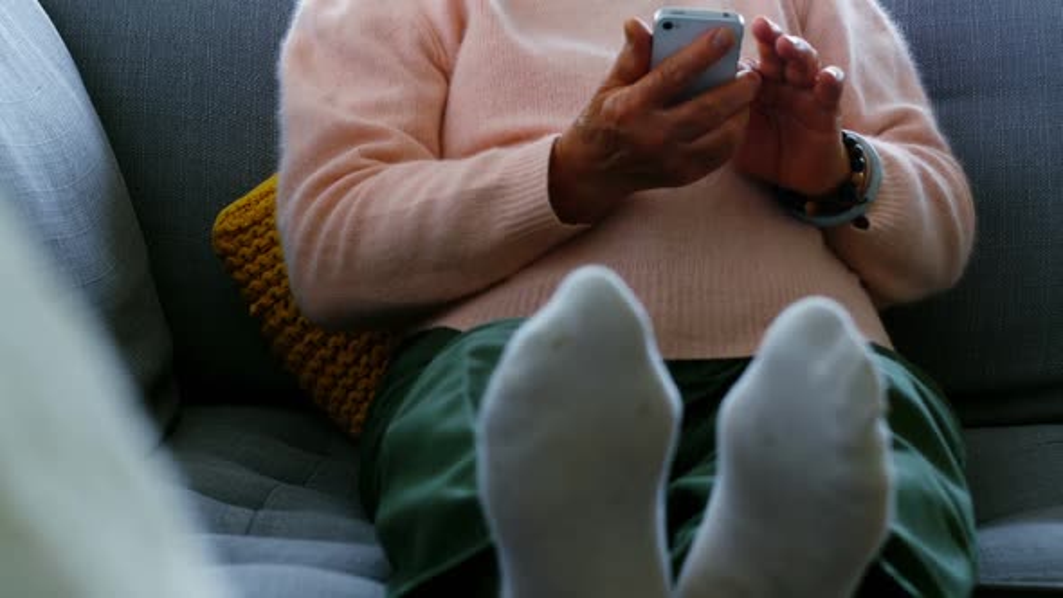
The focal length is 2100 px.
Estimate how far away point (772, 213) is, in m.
2.00
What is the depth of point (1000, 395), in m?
2.28
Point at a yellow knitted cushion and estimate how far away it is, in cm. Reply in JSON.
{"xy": [281, 317], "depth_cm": 218.2}
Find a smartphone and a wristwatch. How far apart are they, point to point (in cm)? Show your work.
Smartphone: at (689, 31), depth ~ 184.9 cm
Wristwatch: at (845, 195), depth ~ 199.3 cm
Gap in the image plane ~ 21.1 cm
Depth gap = 199.3 - 184.9 = 14.4 cm
Distance = sqrt(gap in the image plane**2 + depth gap**2) = sqrt(21.1**2 + 14.4**2) = 25.5 cm
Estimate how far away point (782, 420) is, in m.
1.42
